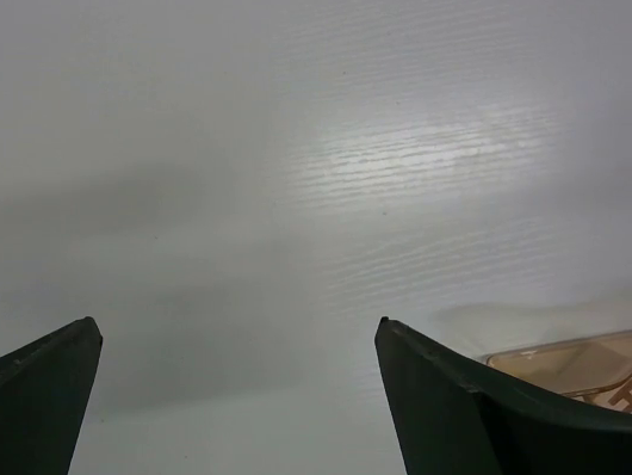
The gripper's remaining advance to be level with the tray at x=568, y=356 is 5.8 centimetres.
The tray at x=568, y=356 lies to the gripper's right.
